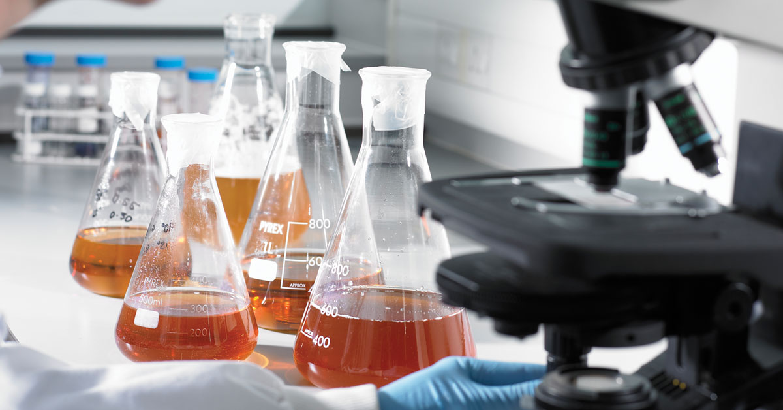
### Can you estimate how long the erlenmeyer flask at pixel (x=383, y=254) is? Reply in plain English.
207 mm.

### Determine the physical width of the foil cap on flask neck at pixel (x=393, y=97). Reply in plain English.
About 44 mm, judging by the image.

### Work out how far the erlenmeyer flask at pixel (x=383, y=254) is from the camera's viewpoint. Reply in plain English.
Around 946 mm.

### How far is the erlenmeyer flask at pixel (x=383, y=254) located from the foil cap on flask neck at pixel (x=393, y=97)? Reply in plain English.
About 108 mm apart.

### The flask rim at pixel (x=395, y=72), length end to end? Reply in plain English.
Looks like 46 mm.

